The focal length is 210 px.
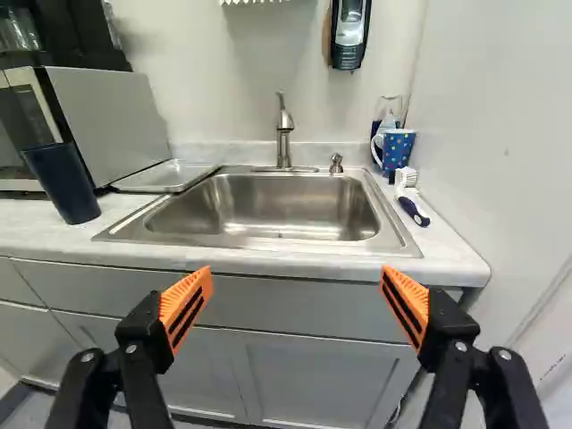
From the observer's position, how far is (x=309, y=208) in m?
0.801

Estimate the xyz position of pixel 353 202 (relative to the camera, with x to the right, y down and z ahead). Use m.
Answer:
(0.202, -0.071, 0.726)

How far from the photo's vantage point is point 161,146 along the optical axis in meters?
0.824

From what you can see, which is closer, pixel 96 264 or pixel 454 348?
pixel 454 348

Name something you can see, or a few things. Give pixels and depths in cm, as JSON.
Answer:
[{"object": "tray", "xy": [165, 176], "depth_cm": 76.7}, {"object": "dark cup", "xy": [64, 184], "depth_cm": 43.5}, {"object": "counter", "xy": [54, 233], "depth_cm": 44.4}, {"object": "sink", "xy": [272, 207], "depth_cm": 81.9}]

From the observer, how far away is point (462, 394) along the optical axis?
0.276 ft

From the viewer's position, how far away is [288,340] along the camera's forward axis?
1.549 ft

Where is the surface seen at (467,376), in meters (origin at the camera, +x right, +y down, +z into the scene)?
(0.076, 0.067, 0.091)

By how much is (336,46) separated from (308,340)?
2.622 feet

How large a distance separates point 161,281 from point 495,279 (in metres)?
0.575

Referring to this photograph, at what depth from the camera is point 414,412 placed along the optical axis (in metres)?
0.548

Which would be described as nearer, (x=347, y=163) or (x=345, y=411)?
(x=345, y=411)

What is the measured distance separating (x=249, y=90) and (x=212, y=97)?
0.494 feet

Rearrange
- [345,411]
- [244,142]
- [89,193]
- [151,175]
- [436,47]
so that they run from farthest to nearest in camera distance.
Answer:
[244,142] > [151,175] > [345,411] > [436,47] > [89,193]

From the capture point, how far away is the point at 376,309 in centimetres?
39.5

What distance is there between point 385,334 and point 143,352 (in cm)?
44.9

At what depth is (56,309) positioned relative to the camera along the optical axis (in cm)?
51.6

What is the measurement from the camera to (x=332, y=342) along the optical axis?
46.2 centimetres
